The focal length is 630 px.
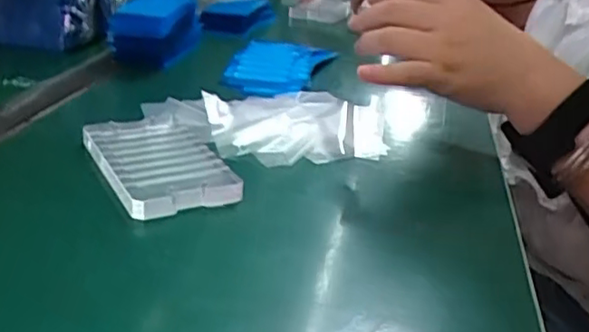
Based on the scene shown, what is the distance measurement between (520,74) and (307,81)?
0.209 meters

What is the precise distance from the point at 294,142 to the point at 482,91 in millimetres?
138

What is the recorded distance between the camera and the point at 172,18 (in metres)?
0.624

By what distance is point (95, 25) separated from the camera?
0.686 metres

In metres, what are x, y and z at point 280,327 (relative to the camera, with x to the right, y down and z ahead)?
(-0.006, 0.073, 0.284)

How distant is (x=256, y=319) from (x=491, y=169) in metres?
0.244

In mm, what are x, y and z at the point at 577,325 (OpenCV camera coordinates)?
(252, 141, 559)

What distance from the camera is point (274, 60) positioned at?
61.9 cm

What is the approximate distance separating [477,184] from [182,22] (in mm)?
353

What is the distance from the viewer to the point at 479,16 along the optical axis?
418mm

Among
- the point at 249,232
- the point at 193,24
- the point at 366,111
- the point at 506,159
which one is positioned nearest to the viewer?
the point at 249,232

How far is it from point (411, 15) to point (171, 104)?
0.203m

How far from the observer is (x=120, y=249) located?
32.8 cm

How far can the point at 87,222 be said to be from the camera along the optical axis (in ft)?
1.139

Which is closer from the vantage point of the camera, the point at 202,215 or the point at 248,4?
the point at 202,215

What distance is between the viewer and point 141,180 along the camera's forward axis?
373 millimetres

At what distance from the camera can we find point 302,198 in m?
0.396

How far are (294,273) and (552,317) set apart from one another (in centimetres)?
34.8

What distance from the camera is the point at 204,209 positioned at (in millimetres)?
372

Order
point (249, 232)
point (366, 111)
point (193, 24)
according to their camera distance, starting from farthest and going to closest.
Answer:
1. point (193, 24)
2. point (366, 111)
3. point (249, 232)

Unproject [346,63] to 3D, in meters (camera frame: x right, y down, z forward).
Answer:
(0.055, -0.107, 0.663)

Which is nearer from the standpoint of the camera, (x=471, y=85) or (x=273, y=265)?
(x=273, y=265)

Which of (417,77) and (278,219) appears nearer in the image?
(278,219)
